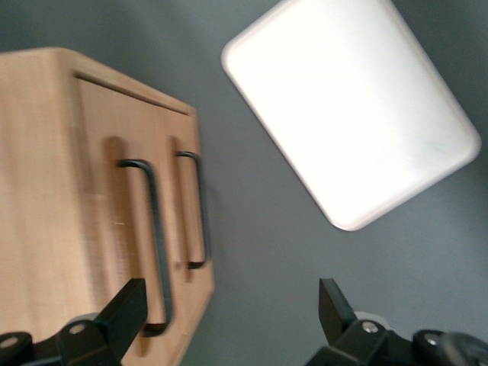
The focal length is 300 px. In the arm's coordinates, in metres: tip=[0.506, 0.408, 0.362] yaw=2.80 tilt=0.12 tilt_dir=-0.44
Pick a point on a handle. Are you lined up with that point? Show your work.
Handle: at (153, 329)
Spot straight below the gripper: (268, 187)
Gap right in the image ≈ -0.100 m
Gap up in the image ≈ -0.106 m
Image right, in the arm's axes = (cos(yaw), sin(yaw)) = (cos(2.80), sin(2.80)) = (-0.942, 0.335)
Image up, in the arm's axes = (-sin(yaw), cos(yaw)) = (-0.335, -0.942)
Move = gap right × image right + gap up × image up = -0.100 × (-0.942, 0.335) + (-0.106) × (-0.335, -0.942) = (0.130, 0.066) m
New position = tip + move = (0.506, 0.408) + (0.130, 0.066) = (0.636, 0.474) m
Distance to move = √(0.130² + 0.066²) = 0.146 m
Lined up (within 0.02 m)? 0.146 ≥ 0.02, so no
